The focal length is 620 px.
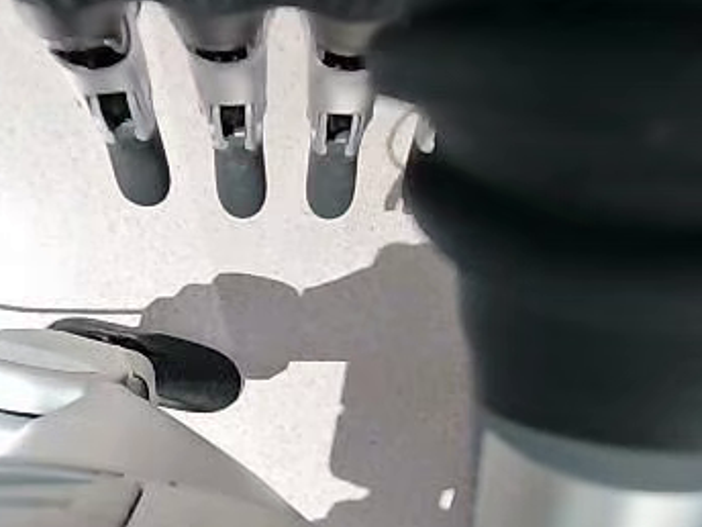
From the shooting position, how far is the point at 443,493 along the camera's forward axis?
0.719 meters

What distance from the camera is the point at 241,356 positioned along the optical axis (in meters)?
0.683

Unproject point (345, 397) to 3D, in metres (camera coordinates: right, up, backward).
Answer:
(-0.006, -0.153, -0.702)

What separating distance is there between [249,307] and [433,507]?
320 mm

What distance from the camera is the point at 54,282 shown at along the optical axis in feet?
1.972

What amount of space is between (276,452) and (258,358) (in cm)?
11.1

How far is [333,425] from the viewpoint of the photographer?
0.698 meters

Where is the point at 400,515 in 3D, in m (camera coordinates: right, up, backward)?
(0.060, -0.296, -0.707)

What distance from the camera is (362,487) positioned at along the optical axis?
701mm

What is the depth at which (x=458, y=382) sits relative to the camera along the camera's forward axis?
0.730 metres

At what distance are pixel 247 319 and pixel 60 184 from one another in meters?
0.232

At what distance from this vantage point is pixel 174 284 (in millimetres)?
642

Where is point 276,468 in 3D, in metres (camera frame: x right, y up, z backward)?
(-0.085, -0.235, -0.684)

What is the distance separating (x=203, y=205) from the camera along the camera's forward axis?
2.169ft

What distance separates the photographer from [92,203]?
2.035 ft
